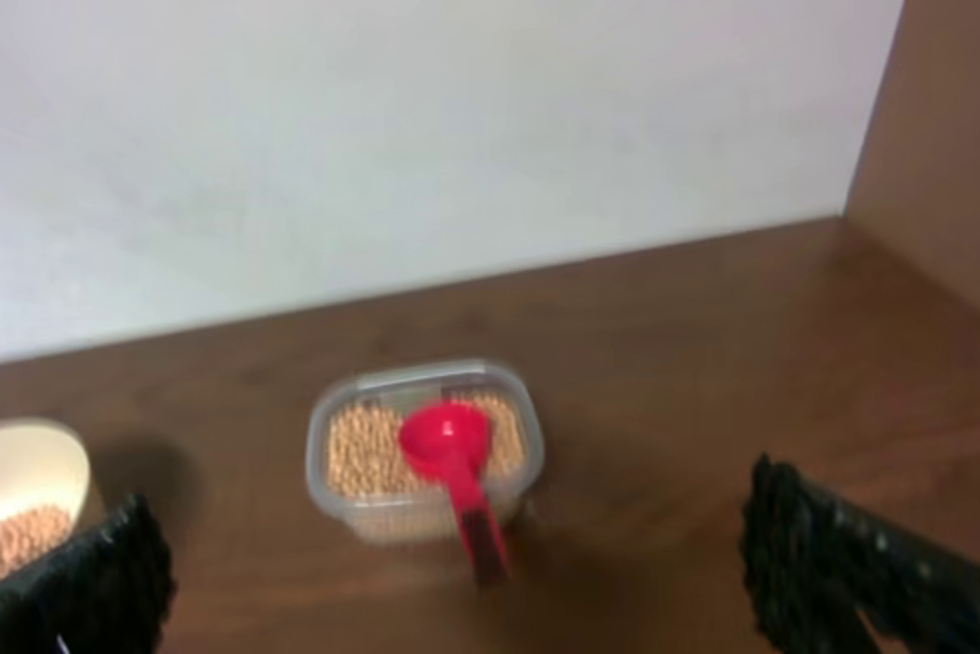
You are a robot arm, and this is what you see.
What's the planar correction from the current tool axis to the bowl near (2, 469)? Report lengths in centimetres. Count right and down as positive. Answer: [-30.9, 19.5]
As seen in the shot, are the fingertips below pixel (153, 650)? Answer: no
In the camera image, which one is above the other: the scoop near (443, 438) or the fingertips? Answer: the scoop near (443, 438)
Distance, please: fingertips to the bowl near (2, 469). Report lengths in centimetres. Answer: 44.8
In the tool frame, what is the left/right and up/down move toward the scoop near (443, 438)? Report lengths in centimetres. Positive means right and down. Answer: [0.4, 17.9]
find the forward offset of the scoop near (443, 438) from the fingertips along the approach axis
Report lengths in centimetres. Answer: 27.8
